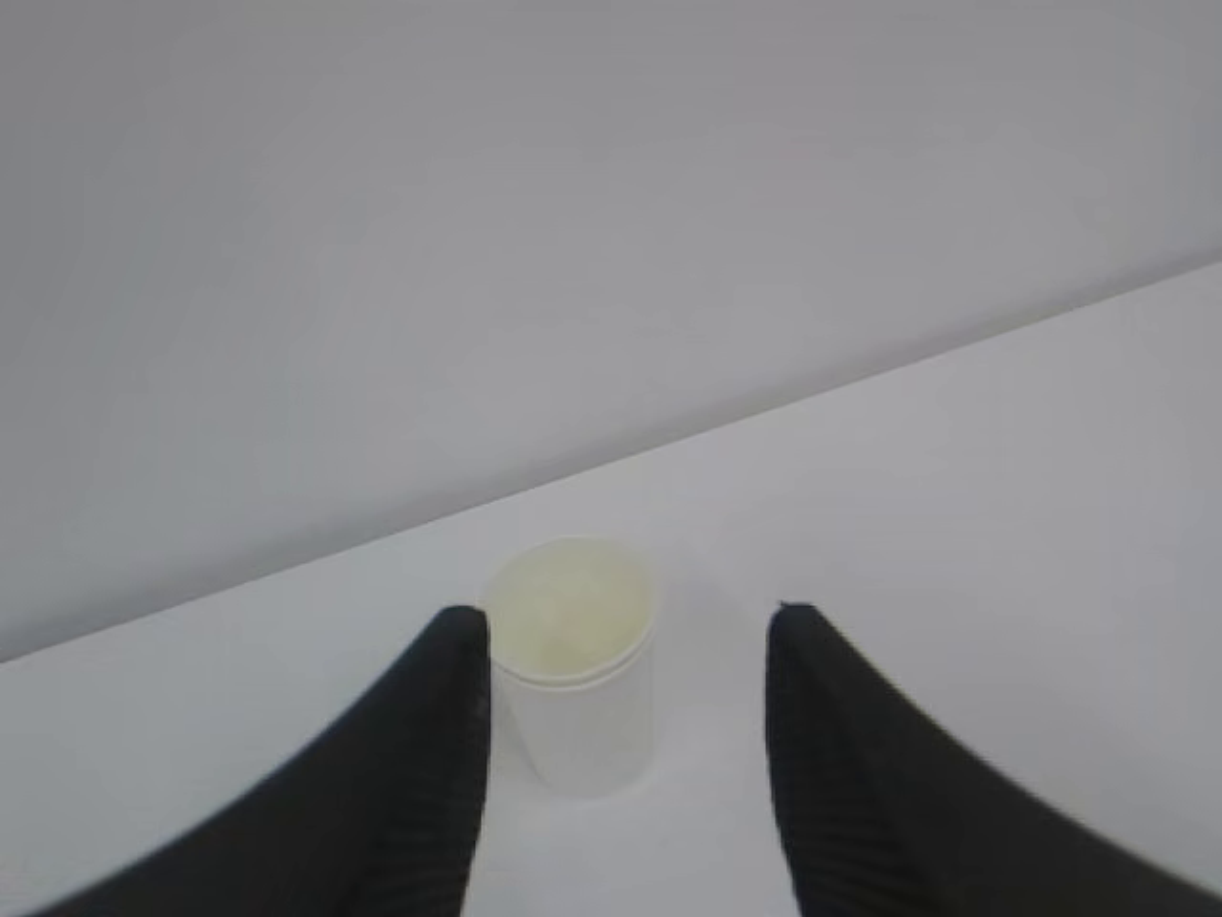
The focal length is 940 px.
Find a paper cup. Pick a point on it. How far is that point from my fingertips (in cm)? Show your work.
Where the fingertips would meet: at (628, 674), depth ≈ 12.0 cm
Paper cup: at (569, 606), depth ≈ 38.2 cm
Ahead = object depth - fingertip depth = 38.2 - 12.0 = 26.2 cm
Right of the fingertips ≈ -1.9 cm
Down from the fingertips ≈ 4.1 cm
Total distance = sqrt(ahead^2 + right^2 + down^2) = sqrt(26.2^2 + (-1.9)^2 + 4.1^2) = 26.6 cm
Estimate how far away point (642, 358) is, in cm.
54.7
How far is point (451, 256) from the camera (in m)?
0.463
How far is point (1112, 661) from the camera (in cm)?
40.6
